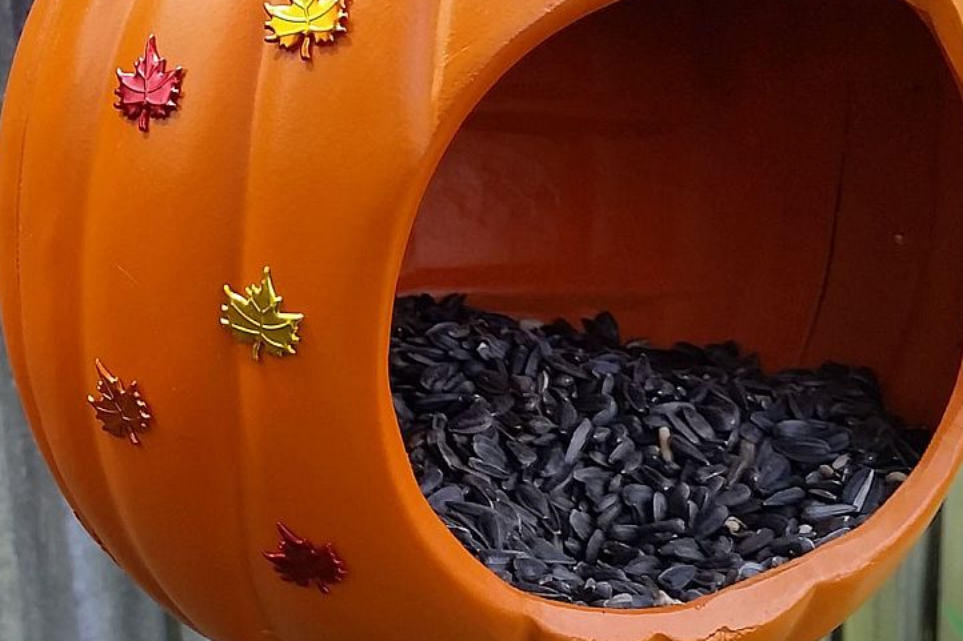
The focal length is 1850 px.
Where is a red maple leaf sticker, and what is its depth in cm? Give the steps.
Location: (148, 88)
Edges: (138, 124), (158, 45)
Span in the image = sqrt((158 - 138)^2 + (124 - 45)^2) = 81 px
Actual span ≈ 1.5 cm
Distance from the camera = focal length * actual span / span in the image = 1850 * 1.5 / 81 = 34.3 cm
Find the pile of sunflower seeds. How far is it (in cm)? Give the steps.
Location: (631, 455)
Edges: (399, 419), (891, 491)
Span in the image = sqrt((891 - 399)^2 + (491 - 419)^2) = 497 px
Actual span ≈ 12.3 cm
Distance from the camera = focal length * actual span / span in the image = 1850 * 12.3 / 497 = 45.8 cm
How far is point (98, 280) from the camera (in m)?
0.359
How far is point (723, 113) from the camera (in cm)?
52.9
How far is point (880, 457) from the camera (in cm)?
45.6
